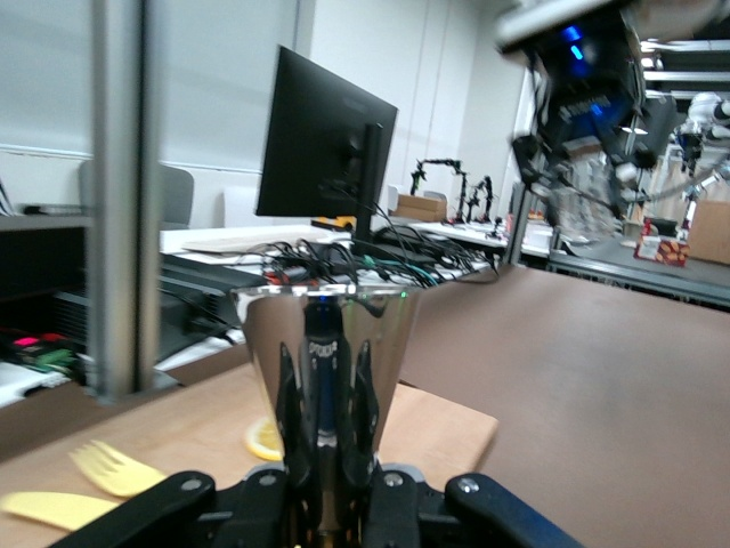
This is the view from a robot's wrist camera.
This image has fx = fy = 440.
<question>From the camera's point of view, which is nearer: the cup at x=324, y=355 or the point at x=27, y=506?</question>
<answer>cup at x=324, y=355</answer>
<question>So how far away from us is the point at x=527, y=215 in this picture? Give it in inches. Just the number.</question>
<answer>53.3</answer>
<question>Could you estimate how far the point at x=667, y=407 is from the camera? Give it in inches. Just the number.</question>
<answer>20.7</answer>
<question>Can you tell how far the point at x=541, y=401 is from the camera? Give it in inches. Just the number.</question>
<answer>19.6</answer>
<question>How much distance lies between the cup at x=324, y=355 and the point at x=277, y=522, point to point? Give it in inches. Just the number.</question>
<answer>1.5</answer>
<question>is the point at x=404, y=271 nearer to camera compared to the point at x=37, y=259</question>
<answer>no</answer>
